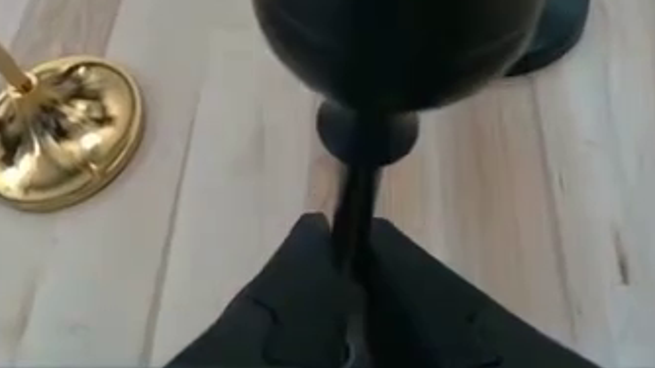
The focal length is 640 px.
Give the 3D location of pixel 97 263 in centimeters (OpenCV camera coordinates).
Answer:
(-7.6, 2.6, 21.0)

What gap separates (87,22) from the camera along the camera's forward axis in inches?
10.40

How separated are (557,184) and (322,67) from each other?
0.512 feet

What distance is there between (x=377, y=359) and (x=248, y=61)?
176 millimetres

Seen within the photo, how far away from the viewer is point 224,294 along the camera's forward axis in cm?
20.0

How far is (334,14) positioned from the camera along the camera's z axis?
6.1 centimetres

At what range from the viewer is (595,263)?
19.2 cm

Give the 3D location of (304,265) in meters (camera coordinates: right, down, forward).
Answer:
(-0.003, 0.010, 0.085)

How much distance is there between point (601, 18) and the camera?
0.234 metres

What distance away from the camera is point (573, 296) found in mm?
188

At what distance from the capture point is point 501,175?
0.209 meters

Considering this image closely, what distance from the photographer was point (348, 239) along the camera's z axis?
0.308ft

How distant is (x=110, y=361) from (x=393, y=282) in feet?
0.465

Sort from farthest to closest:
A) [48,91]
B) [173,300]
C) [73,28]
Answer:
[73,28]
[48,91]
[173,300]

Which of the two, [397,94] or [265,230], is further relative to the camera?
[265,230]

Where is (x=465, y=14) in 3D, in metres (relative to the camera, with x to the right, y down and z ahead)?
(0.013, -0.016, 0.060)

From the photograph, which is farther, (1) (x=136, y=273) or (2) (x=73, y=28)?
(2) (x=73, y=28)

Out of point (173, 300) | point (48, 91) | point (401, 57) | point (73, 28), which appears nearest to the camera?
point (401, 57)

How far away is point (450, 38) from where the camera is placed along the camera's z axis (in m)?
0.062

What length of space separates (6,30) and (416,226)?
19.7 centimetres

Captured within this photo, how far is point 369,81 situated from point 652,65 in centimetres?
19.0

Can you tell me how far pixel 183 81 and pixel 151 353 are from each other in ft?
0.338
